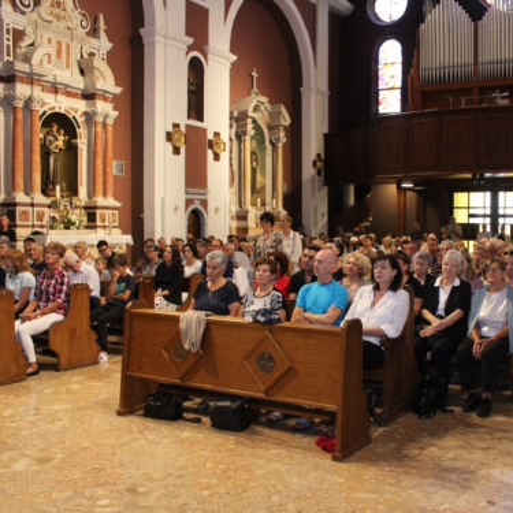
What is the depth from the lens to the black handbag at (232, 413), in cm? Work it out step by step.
Edges: (209, 415), (249, 415)
Physical size across the line of sight ≈ 29.1 cm
Size in the image = 249 − 209 = 40 px
Focal length ≈ 700 px
Distance = focal length × physical size ÷ size in the image = 700 × 29.1 ÷ 40 = 509.2 cm
